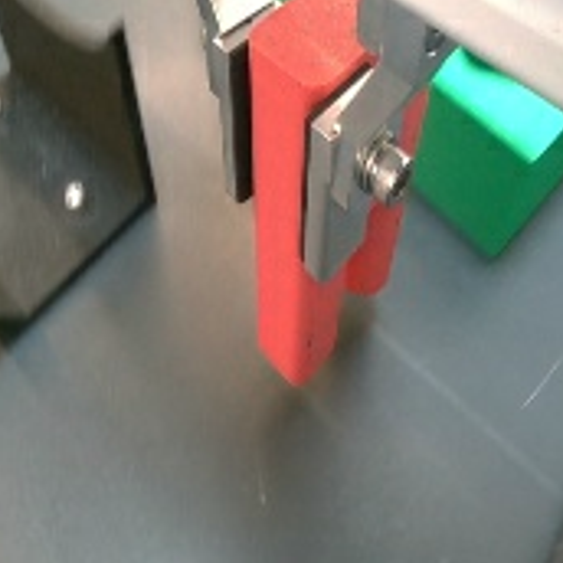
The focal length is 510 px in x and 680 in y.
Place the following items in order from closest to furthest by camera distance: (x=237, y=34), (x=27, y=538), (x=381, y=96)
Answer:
1. (x=381, y=96)
2. (x=237, y=34)
3. (x=27, y=538)

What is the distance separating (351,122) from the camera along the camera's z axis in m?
0.113

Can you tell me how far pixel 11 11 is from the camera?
25.6 cm

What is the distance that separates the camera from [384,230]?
0.199 metres

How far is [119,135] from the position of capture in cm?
23.8

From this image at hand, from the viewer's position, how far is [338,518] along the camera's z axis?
0.189 m

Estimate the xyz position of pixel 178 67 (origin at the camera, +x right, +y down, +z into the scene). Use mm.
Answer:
(-62, -97, 310)

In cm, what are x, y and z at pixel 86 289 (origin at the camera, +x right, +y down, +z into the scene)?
(-9.1, 0.3, 23.5)

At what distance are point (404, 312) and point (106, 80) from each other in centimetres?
15.1

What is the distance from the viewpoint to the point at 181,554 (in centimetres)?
18.2

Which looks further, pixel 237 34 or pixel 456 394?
pixel 456 394

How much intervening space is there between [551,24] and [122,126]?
20.0 cm

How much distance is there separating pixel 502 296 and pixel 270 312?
119mm

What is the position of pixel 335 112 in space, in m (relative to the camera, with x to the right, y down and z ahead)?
(0.012, -0.029, 0.118)

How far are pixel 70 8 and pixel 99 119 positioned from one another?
13.2 centimetres

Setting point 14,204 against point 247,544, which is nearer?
point 247,544

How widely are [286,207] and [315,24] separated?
0.037 m

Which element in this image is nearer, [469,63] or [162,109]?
[469,63]

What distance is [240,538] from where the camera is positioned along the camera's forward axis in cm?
18.5

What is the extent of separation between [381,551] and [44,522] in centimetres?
12.6

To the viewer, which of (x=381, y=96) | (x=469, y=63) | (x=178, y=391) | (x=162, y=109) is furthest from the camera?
(x=162, y=109)

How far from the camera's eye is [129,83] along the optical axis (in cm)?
21.6

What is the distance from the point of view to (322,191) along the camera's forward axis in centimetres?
12.8
